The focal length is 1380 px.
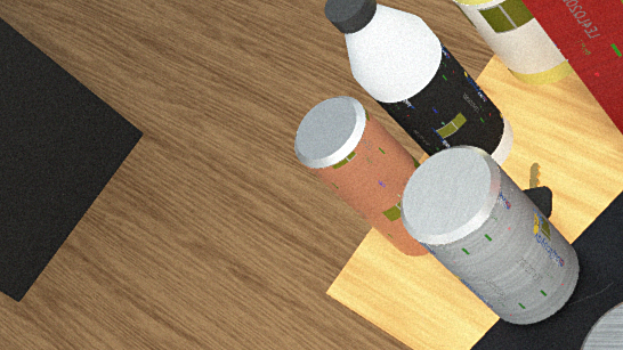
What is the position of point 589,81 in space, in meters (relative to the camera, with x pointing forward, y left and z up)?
(0.777, -0.157, 0.053)

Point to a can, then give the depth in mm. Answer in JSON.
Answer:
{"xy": [490, 235], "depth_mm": 796}

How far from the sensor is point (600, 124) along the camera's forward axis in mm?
926

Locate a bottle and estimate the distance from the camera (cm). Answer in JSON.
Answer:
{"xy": [415, 76], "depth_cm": 87.3}

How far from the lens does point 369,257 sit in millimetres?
980

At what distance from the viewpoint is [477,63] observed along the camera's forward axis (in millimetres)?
2061

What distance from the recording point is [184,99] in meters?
2.395

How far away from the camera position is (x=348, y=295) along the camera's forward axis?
973 mm

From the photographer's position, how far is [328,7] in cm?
85.8

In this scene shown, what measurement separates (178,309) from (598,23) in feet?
4.882

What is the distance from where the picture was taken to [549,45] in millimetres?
936

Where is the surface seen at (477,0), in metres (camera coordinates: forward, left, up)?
(0.898, -0.108, 0.114)

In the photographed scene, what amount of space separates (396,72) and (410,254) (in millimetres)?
147

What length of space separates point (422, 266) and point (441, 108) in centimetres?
11.8

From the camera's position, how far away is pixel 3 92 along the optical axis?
2.204 metres
